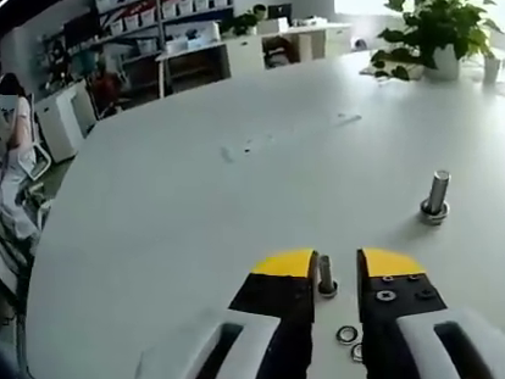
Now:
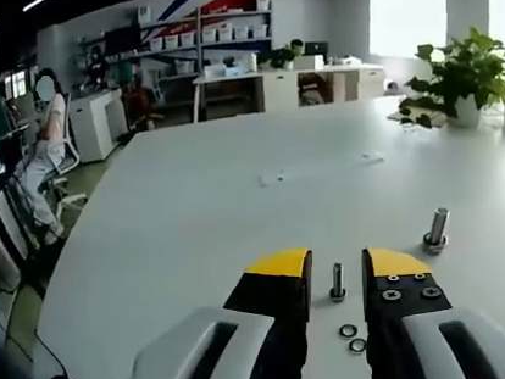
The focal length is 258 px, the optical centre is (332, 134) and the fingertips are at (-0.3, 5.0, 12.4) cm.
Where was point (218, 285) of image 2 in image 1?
[203, 281]
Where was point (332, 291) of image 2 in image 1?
[321, 286]
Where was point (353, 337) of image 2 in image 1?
[353, 342]
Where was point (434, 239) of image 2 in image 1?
[434, 208]
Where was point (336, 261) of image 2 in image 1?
[323, 253]
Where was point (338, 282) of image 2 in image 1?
[327, 276]
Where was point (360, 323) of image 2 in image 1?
[357, 325]
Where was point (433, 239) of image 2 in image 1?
[432, 208]
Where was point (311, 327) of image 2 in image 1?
[316, 328]
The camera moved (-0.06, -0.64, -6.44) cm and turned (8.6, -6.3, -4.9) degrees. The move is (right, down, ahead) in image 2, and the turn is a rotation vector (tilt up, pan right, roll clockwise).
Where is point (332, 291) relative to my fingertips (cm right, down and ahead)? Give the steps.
Match in image 1: (321, 286)
Lens distortion: too large to triangulate
Depth by eye ≈ 26.2 cm
Right of the camera ≈ 0.0 cm
Down from the camera ≈ 18.4 cm
From the fingertips = (right, down, depth) - fingertips = (0.0, 18.4, 26.2) - (-0.3, 5.0, 12.4) = (0.3, 13.4, 13.8) cm
Between the fingers? no
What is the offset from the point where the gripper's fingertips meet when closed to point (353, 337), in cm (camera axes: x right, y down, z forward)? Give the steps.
Match in image 1: (353, 342)
Lens distortion: large, but it has little effect on this depth
With the camera's turn undone = (353, 342) rotated by (-8.6, 6.3, 4.9) degrees = (365, 421)
Disparity in y = 421 - 337 = 84 px
Pixels from centre = 421 - 134 = 287 px
Depth = (focal length × move down - pixels from centre × move ahead) / disparity = (258 × (-0.64) - 287 × (-6.44)) / 84 = (-165.12 - (-1848.28)) / 84 = 1683.16 / 84 = 20.0 cm
Right of the camera ≈ 2.1 cm
Down from the camera ≈ 20.4 cm
From the fingertips = (right, down, depth) - fingertips = (2.1, 20.4, 20.0) - (-0.3, 5.0, 12.4) = (2.4, 15.4, 7.6) cm
Between the fingers? no
